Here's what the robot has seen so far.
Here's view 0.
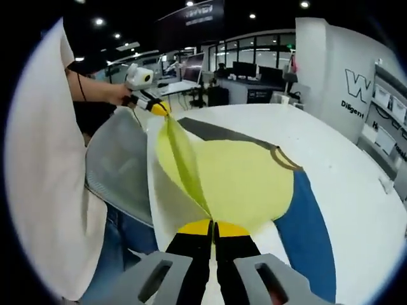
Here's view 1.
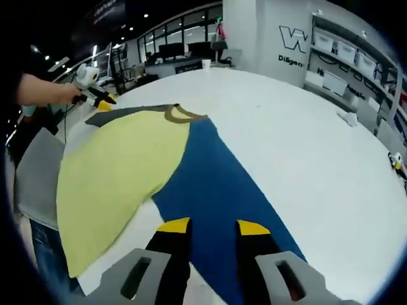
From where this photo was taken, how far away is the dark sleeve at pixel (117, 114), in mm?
392 millimeters.
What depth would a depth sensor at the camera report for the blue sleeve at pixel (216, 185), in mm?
188 millimeters.
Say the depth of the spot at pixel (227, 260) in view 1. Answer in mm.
117 millimeters.
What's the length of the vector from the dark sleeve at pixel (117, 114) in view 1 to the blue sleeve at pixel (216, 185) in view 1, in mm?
456 millimeters.
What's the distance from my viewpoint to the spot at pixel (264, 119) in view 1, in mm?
319 millimeters.
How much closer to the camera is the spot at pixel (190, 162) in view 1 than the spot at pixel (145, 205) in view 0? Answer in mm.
67 millimeters.
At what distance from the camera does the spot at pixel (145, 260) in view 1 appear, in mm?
50 millimeters.
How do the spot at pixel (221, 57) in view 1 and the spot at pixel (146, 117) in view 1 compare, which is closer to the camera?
The spot at pixel (146, 117) in view 1.
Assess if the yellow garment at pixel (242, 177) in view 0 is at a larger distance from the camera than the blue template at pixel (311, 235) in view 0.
Yes.
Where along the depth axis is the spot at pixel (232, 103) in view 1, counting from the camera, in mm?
387 millimeters.
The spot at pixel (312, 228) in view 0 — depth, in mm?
212 millimeters.
